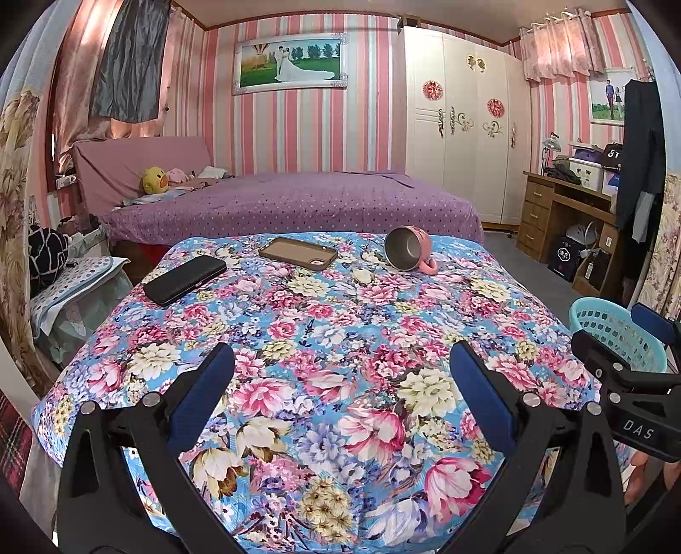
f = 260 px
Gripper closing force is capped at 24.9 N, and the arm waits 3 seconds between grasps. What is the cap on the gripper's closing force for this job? The closing force is capped at 24.9 N.
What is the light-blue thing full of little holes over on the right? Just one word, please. Basket
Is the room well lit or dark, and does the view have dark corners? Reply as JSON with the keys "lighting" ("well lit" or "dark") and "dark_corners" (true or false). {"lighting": "well lit", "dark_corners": true}
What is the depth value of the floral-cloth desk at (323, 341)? About 1.0 feet.
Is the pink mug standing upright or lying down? Lying on its side
